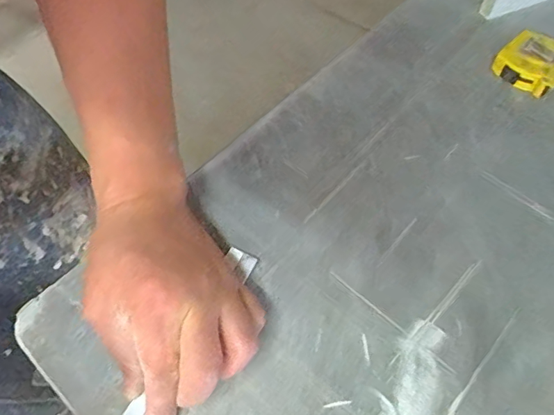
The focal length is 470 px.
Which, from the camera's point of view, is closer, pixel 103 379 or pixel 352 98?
pixel 103 379

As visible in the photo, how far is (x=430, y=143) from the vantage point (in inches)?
15.95

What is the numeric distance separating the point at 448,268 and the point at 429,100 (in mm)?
165

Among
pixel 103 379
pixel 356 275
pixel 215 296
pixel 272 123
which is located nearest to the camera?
pixel 215 296

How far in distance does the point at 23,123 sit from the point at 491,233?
428 mm

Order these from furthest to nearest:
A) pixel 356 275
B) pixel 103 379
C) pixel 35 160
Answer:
pixel 35 160 → pixel 356 275 → pixel 103 379

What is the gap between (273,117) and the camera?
42.3 centimetres

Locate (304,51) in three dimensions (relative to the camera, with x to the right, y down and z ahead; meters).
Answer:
(0.104, -0.583, 1.774)

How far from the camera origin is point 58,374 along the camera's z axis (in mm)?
308

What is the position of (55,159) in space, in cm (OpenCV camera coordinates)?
(-23.9, -5.1, 50.7)

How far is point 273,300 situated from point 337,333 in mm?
49

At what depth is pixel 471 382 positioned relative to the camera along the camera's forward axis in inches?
11.81

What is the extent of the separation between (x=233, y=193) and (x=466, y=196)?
184 mm

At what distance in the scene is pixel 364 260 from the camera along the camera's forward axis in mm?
351

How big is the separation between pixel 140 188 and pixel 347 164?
178 mm

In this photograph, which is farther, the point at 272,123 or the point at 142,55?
the point at 272,123

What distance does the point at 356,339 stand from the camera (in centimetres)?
31.7

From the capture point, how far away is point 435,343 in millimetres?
316

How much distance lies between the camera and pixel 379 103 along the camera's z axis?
1.425ft

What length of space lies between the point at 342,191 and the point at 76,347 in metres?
0.228

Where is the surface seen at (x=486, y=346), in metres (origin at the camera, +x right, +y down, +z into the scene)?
(0.137, 0.091, 0.313)

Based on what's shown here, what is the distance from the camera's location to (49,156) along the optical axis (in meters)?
0.500

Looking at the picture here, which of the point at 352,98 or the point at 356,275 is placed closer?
the point at 356,275
